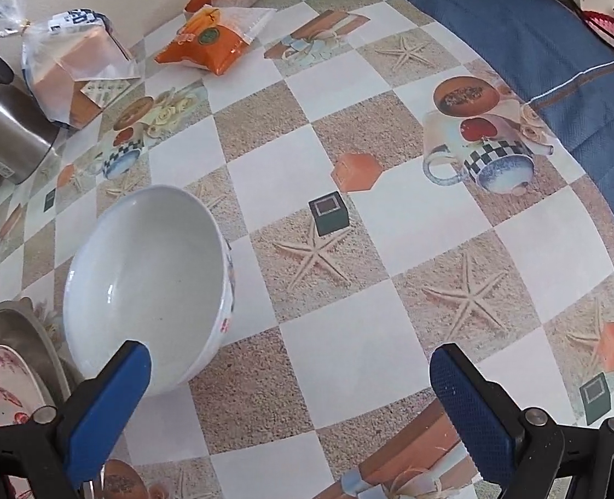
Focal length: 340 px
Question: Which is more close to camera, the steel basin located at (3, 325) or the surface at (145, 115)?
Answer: the steel basin located at (3, 325)

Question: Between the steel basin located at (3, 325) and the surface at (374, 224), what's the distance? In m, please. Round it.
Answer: It's about 0.30 meters.

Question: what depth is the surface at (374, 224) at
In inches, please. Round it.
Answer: Looks like 8 inches.

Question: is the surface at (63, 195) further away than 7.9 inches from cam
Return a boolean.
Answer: True

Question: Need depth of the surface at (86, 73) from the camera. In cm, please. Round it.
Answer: 27 centimeters.

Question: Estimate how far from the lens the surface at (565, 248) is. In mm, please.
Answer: 154 millimeters, roughly.

